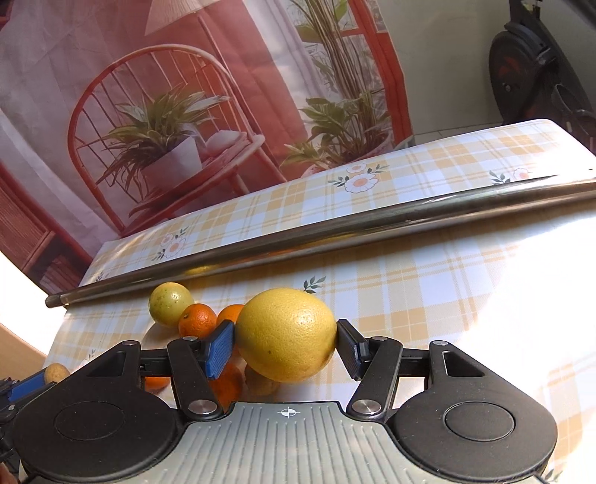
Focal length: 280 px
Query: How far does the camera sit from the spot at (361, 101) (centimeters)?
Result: 67.1 centimeters.
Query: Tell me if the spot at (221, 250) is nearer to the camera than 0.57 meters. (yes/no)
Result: Yes.
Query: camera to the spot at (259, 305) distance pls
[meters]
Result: 0.135 meters.
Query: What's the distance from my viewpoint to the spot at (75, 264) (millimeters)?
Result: 570 millimeters.
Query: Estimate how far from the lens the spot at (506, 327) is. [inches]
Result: 5.4 inches.
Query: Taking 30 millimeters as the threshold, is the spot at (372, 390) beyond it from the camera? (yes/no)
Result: Yes.
